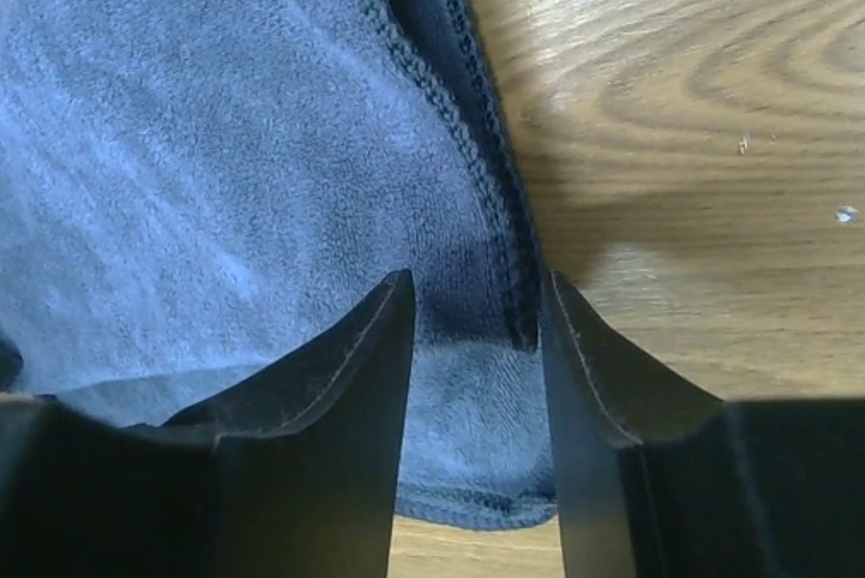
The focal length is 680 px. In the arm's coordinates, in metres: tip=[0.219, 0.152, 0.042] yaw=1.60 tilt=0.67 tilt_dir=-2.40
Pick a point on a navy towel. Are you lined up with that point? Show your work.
Navy towel: at (226, 117)
Where the gripper would land if it went straight down: (502, 263)
Gap right in the image ≈ -0.082 m
Gap up in the image ≈ 0.027 m
Image right, in the arm's axes = (cos(yaw), sin(yaw)) = (cos(1.60), sin(1.60)) = (-0.029, 1.000)
Image up, in the arm's axes = (-sin(yaw), cos(yaw)) = (-1.000, -0.029)
Move = gap right · image right + gap up · image up = -0.082 · (-0.029, 1.000) + 0.027 · (-1.000, -0.029) = (-0.025, -0.083) m
Target = tip + move = (0.219, 0.152) + (-0.025, -0.083) = (0.194, 0.069) m
Distance to move = √((-0.025)² + (-0.083)²) = 0.087 m
Lined up (within 0.02 m)? 0.087 ≥ 0.02, so no
